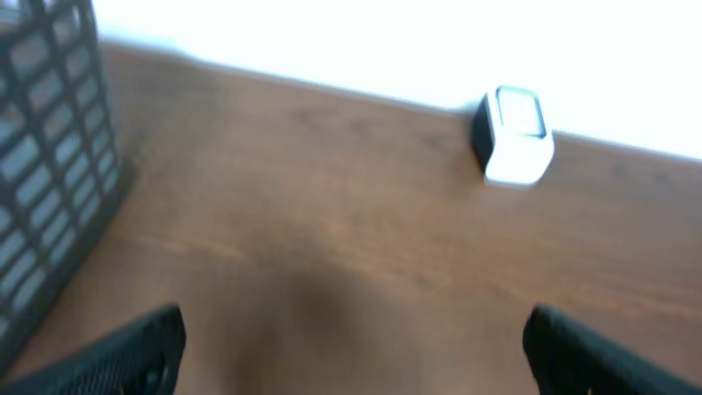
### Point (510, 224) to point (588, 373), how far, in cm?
41.4 centimetres

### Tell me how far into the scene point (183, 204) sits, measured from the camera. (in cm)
It's 37.2 centimetres away.

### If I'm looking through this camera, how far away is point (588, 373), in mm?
Looks like 69 millimetres.

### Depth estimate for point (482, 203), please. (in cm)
Roughly 46.8 centimetres from the viewpoint.

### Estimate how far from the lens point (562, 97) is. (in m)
Around 0.579 metres.

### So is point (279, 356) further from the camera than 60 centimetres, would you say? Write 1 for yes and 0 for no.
0

